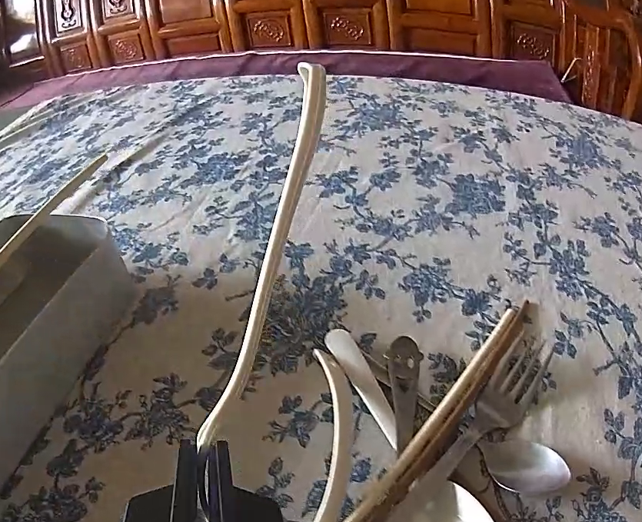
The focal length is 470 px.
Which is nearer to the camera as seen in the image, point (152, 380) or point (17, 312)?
point (152, 380)

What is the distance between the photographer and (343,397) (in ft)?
0.719

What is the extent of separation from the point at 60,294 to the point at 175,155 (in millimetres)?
274

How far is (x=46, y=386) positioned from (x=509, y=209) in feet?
1.150

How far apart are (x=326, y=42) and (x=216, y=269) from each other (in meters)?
1.083

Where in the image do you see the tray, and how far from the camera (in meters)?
(21, 390), 0.199 meters

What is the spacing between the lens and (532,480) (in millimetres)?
190

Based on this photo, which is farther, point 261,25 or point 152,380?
point 261,25

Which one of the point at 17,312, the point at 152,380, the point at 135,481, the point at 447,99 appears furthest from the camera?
the point at 447,99

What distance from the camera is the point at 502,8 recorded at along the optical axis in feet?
3.372

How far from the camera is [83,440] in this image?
21.3 centimetres

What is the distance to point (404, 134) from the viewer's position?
47.0cm

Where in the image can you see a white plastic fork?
(271, 253)

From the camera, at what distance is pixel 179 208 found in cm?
38.1

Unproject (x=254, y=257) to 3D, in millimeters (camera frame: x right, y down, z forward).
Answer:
(-46, -2, 324)

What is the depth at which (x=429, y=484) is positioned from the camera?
0.186 m

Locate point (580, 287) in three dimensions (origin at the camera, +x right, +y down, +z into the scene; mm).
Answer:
(181, 10, 292)

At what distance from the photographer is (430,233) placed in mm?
338

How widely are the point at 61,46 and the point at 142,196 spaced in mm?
1417
